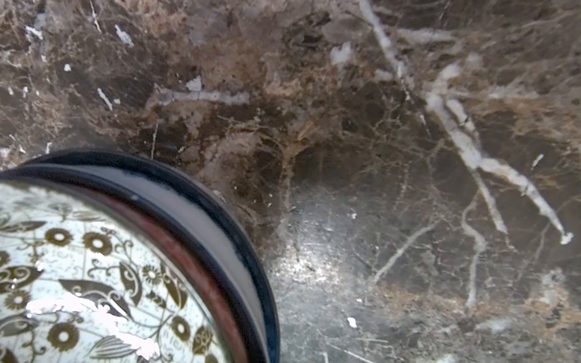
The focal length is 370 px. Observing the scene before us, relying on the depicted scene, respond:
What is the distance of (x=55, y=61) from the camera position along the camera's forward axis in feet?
0.51

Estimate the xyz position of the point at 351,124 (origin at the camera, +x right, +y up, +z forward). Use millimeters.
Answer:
(24, 22, 157)

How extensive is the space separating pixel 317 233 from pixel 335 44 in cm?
7.6

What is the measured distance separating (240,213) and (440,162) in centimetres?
8.7

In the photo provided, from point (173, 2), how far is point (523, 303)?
0.630 feet

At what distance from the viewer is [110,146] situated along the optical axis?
0.535 ft

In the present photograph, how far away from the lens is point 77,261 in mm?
136

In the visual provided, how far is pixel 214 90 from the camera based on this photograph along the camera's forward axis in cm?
15.5

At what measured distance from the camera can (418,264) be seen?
171 millimetres

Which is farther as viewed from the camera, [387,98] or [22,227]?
[387,98]

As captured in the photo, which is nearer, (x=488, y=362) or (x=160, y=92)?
(x=160, y=92)

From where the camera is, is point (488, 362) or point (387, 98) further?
point (488, 362)

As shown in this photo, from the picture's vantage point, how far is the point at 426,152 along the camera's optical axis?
15.9 cm

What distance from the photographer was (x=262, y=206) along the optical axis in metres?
0.17

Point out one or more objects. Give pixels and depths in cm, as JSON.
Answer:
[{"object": "bowl", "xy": [38, 328], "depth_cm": 13.4}]

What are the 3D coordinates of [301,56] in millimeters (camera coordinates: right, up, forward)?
(3, 47, 152)

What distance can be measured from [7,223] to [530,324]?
213mm

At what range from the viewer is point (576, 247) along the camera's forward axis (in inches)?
6.57
